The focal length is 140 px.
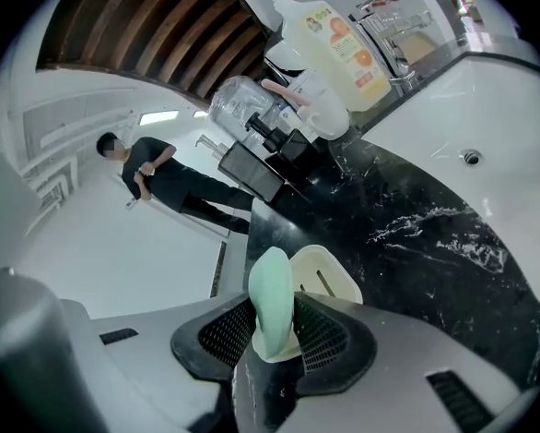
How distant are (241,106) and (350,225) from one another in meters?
1.229

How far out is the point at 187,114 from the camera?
9.919 ft

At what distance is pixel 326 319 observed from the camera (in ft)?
0.202

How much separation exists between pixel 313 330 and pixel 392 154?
19.1 cm

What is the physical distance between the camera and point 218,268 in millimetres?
1765

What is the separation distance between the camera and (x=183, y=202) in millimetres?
1067

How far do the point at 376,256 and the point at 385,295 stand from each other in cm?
3.1

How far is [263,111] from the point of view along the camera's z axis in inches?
37.36

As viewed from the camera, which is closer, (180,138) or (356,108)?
(356,108)

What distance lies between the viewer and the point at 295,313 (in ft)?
0.298

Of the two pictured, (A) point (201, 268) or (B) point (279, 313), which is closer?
(B) point (279, 313)

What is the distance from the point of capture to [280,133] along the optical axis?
228mm

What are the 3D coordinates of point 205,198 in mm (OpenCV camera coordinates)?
(-555, -161, 1130)

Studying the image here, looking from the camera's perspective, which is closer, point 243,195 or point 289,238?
point 289,238

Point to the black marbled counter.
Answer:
[410, 234]

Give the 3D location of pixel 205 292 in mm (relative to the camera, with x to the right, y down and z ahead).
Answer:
(-784, 911, 1477)

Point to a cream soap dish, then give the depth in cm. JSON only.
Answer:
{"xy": [333, 272], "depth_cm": 9.3}

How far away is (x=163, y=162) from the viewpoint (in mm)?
933

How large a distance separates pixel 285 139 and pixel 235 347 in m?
0.279
